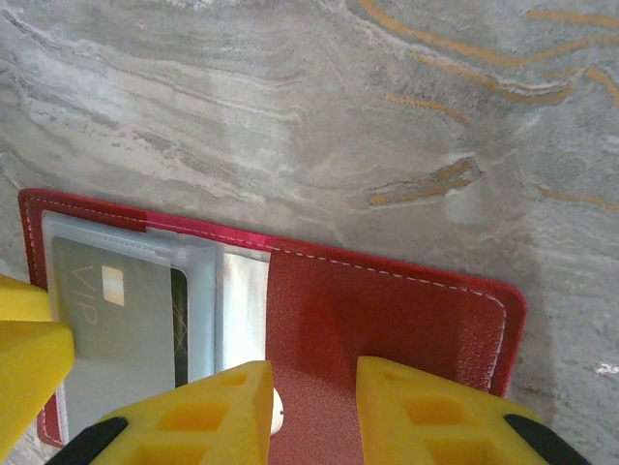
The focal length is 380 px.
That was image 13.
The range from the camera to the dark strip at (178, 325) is 107 millimetres.
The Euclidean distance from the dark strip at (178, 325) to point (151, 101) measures 63 millimetres.
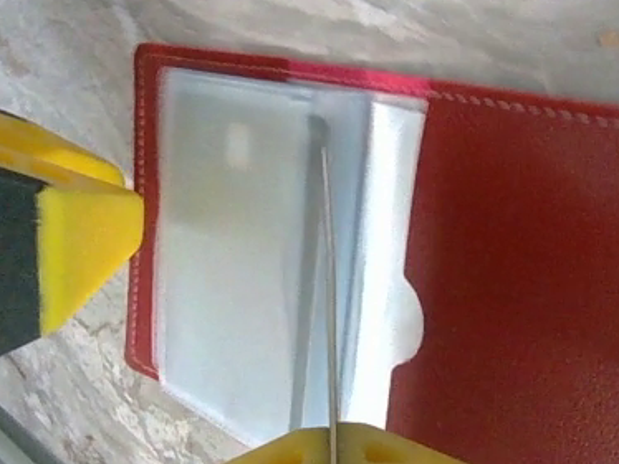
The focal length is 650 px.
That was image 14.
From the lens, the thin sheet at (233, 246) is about 174 millimetres away.
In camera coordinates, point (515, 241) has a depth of 121 millimetres.
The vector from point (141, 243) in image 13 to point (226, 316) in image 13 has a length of 32 millimetres.
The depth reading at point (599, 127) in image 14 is 109 millimetres.
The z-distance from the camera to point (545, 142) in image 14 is 115 millimetres.
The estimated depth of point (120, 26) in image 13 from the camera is 102 millimetres.
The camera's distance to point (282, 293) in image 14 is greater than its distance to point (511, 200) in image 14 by 43 millimetres.
